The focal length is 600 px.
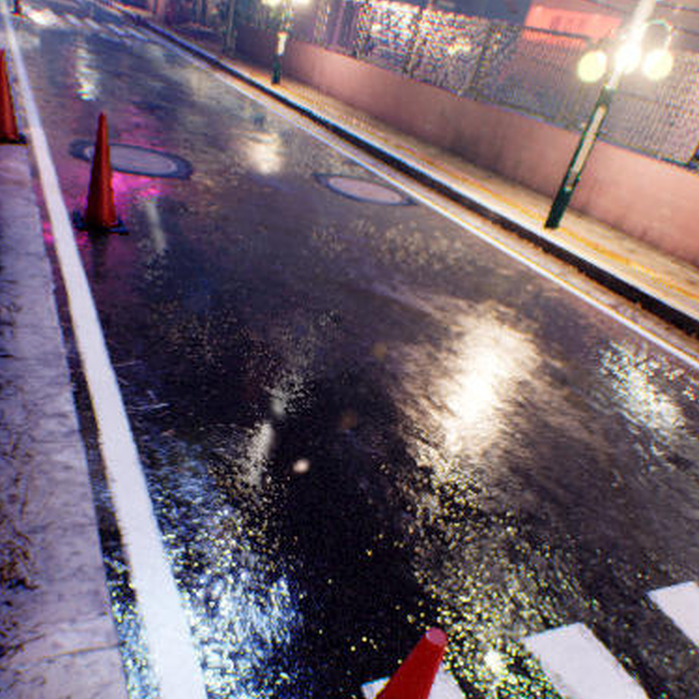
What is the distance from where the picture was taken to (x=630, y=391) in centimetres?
475

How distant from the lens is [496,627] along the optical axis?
2258 mm

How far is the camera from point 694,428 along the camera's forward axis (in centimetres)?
442

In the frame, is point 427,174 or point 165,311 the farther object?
point 427,174

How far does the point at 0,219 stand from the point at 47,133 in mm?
3357

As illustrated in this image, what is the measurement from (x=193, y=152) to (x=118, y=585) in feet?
24.6

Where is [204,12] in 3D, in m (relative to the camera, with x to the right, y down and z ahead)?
(-7.24, -16.23, 31.45)

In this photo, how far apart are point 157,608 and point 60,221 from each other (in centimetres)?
398

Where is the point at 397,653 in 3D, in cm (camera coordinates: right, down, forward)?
(17, 109, 203)

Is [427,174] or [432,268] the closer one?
[432,268]

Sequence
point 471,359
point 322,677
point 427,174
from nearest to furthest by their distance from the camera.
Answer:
point 322,677 → point 471,359 → point 427,174

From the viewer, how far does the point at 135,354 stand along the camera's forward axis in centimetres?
340

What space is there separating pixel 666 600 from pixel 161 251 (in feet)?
13.8

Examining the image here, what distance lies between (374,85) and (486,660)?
592 inches

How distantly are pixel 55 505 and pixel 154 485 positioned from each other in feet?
1.34

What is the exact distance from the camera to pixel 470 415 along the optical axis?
148 inches

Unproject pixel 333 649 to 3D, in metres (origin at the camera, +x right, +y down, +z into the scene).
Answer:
(-0.06, 1.05, 1.97)

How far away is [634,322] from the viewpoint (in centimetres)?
639

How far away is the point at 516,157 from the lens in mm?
11178

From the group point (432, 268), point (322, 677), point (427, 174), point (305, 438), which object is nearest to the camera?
point (322, 677)

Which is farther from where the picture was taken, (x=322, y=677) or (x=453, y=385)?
(x=453, y=385)

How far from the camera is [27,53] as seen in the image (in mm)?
12969

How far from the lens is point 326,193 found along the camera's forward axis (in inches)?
324
